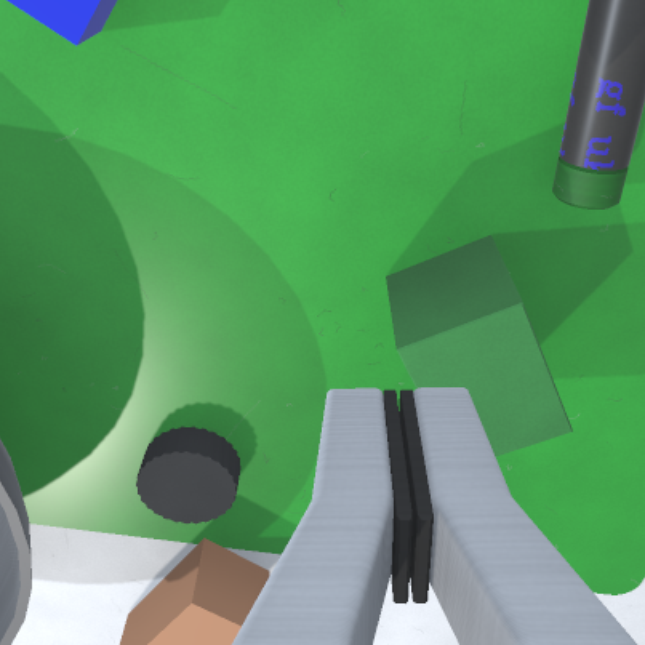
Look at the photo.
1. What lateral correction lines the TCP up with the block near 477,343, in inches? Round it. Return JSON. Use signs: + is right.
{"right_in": 1}
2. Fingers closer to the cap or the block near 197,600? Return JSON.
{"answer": "cap"}
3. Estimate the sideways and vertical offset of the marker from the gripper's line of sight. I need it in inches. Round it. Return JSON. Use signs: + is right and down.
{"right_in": 2, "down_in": -2}
